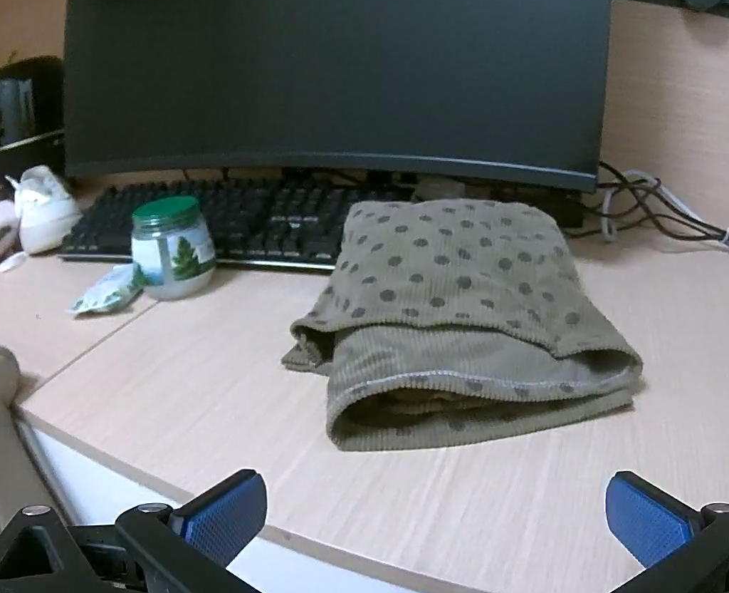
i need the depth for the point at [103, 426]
approximately 0.309m
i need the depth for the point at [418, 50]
approximately 0.456m
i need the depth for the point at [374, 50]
approximately 0.470m
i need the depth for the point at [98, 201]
approximately 0.624m
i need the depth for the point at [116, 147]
approximately 0.618m
